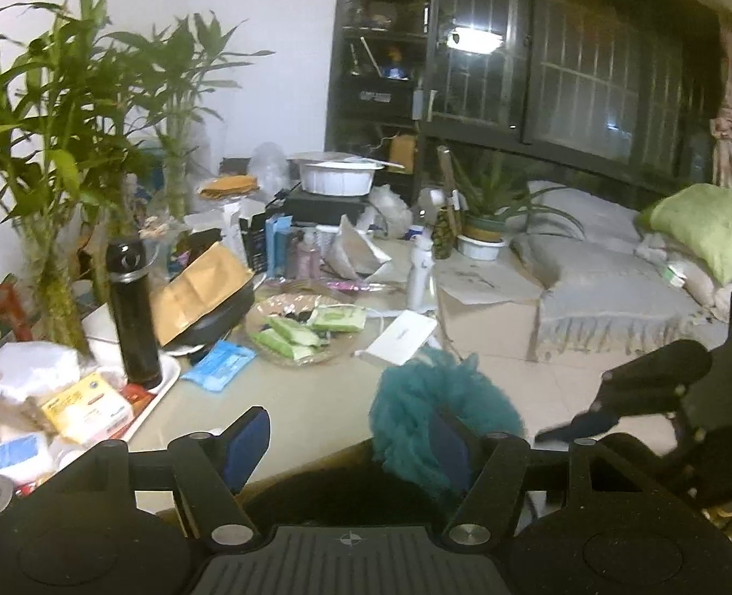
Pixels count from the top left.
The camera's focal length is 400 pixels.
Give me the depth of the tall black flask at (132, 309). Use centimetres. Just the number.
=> 51.5
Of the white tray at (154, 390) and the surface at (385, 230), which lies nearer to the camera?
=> white tray at (154, 390)
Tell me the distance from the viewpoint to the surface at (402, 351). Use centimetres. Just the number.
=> 71.8
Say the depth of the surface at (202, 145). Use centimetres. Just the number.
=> 152.3
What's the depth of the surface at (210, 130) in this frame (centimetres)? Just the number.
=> 155.3
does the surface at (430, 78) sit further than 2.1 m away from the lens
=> No.
